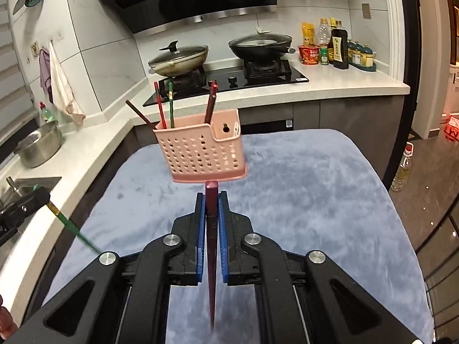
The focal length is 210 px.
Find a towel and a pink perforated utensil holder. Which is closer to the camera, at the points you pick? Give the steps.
Towel: pixel (65, 102), depth ≈ 75.0 cm
Pink perforated utensil holder: pixel (200, 152), depth ≈ 45.6 cm
Comparison: 45.6 < 75.0
Closer: pink perforated utensil holder
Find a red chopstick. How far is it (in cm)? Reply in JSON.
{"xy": [163, 122], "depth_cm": 49.5}
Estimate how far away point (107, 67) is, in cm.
90.7
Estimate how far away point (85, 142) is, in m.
0.752
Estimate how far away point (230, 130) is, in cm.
47.9
